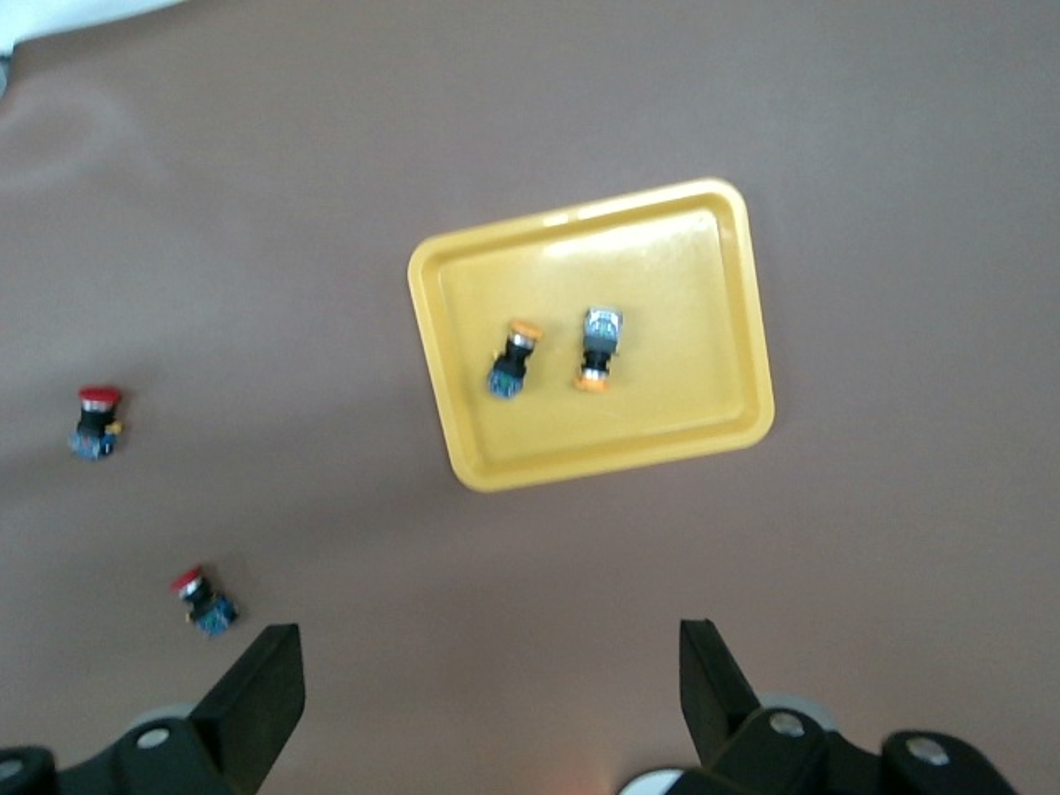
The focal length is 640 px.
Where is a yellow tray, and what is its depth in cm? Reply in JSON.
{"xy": [660, 255], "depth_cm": 64.1}
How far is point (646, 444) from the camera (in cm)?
66.3
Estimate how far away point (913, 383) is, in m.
0.642
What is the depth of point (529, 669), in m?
0.745
